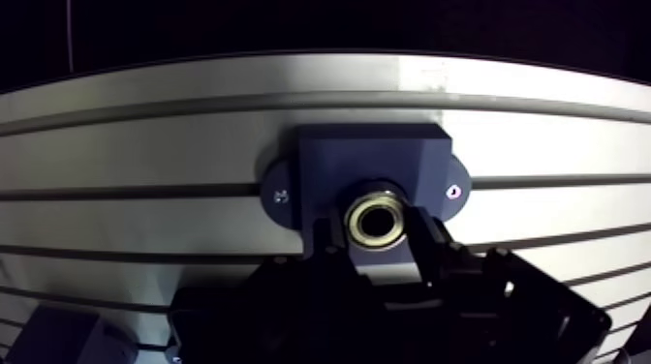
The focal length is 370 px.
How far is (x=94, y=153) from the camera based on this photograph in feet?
0.638

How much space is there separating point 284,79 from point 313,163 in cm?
4.5

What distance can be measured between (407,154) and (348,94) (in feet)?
0.146

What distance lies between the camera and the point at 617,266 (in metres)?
0.251

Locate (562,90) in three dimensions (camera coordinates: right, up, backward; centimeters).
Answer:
(15.1, 5.7, -18.1)

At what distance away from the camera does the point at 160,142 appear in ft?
0.635

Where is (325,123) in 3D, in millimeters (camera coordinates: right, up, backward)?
(7, 32, -188)

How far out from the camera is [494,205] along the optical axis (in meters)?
0.216

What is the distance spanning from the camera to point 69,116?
0.621ft

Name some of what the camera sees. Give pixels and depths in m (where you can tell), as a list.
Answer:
- rounded mounting ear (451, 191)
- housing (368, 160): 0.174 m
- bearing (378, 222): 0.179 m

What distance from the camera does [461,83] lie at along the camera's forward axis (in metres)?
0.181

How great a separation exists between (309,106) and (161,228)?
0.392ft

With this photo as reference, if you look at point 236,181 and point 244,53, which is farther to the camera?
point 236,181

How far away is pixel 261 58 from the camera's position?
0.175 m

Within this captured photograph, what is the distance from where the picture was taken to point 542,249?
23.5 cm

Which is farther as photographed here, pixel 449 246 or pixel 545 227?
pixel 545 227

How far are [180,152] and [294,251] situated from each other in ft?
0.297

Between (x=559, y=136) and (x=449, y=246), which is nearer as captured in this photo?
(x=449, y=246)
